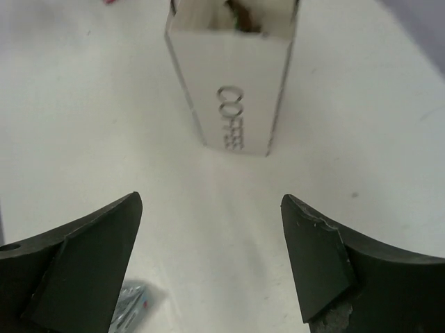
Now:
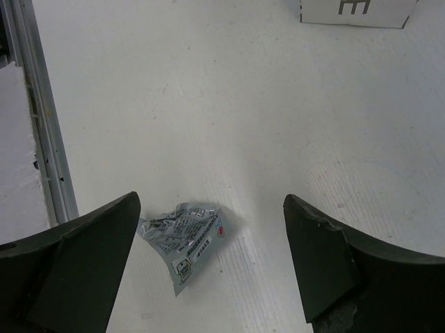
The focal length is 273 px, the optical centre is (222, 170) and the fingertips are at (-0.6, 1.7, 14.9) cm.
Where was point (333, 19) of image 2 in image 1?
[224, 148]
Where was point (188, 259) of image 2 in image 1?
[117, 331]
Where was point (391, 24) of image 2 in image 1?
[260, 150]
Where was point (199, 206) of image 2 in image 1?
[128, 284]
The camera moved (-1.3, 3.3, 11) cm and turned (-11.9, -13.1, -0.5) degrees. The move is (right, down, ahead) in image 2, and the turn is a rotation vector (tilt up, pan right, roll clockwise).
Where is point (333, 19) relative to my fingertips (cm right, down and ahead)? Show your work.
Same point in image 1: (224, 148)
Lens distortion: small
Corrected for the turn = (224, 148) rotated by (11.9, 13.1, 0.5) degrees = (290, 88)
Parallax in y = 88 - 19 = 69 px
Pixels from centre = 88 - 170 = -82 px
Depth = (focal length × move down - pixels from centre × move ahead) / parallax = (273 × 3.3 - (-82) × 11) / 69 = (900.9 - (-902)) / 69 = 1802.9 / 69 = 26.1 cm
Right of the camera ≈ 10.7 cm
Down from the camera ≈ -14.7 cm
From the fingertips = (right, down, depth) - fingertips = (10.7, -14.7, 26.1) - (-0.6, 1.7, 14.9) = (11.3, -16.4, 11.2) cm
Between the fingers? no
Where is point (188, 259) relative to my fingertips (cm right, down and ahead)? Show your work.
Same point in image 1: (117, 331)
Lens distortion: small
Corrected for the turn = (117, 331) rotated by (11.9, 13.1, 0.5) degrees = (189, 255)
Parallax in y = 255 - 259 = -4 px, too small to triangulate
Estimated depth ≈ 27.3 cm
Right of the camera = (x - centre x) × depth / focal length = (188 - 222) × 27.3 / 273 = -3.4 cm
Down from the camera = (y - centre y) × depth / focal length = (259 - 170) × 27.3 / 273 = 8.9 cm
From the fingertips = (right, down, depth) - fingertips = (-3.4, 8.9, 27.3) - (-0.6, 1.7, 14.9) = (-2.8, 7.2, 12.4) cm
Between the fingers? no
